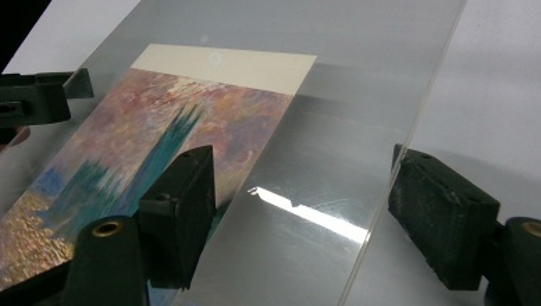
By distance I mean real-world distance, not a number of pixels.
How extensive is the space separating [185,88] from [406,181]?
118 millimetres

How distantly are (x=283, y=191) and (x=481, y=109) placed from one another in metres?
0.084

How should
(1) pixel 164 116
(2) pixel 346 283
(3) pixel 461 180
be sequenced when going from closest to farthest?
(3) pixel 461 180 → (2) pixel 346 283 → (1) pixel 164 116

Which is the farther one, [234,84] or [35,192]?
[35,192]

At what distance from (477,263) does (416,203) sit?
19 mm

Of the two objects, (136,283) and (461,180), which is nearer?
(136,283)

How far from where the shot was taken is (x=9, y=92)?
0.203m

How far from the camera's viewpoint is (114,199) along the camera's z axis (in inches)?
4.81

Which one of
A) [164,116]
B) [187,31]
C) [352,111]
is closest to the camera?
[352,111]

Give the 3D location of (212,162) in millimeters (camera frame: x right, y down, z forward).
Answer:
(-18, 3, 92)

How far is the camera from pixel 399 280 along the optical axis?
0.106m

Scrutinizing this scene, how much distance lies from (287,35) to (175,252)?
0.150m

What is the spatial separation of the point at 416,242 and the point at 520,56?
0.300ft

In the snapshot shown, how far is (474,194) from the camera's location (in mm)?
65

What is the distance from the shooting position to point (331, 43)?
162 millimetres

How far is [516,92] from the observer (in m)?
0.110

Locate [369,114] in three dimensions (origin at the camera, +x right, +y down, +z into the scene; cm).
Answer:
(4.0, -1.6, 12.2)

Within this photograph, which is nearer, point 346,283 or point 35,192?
point 346,283

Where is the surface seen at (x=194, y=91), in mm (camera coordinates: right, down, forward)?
(-39, -31, 153)

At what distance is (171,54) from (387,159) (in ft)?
0.467

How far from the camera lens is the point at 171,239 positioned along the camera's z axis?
66mm

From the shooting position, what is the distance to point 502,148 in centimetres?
10.6

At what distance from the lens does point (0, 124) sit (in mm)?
209
